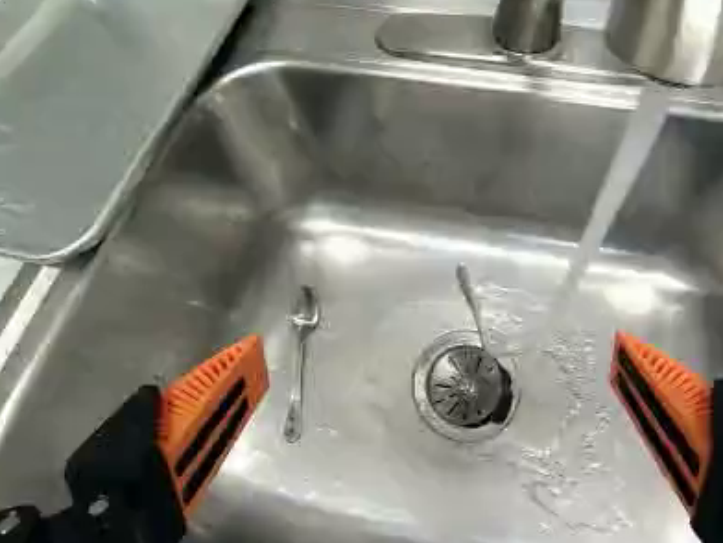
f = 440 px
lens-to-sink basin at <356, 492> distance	44.8cm
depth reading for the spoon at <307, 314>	51.1cm
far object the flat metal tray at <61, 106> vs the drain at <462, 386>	The drain
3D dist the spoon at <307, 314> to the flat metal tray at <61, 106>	28.8cm
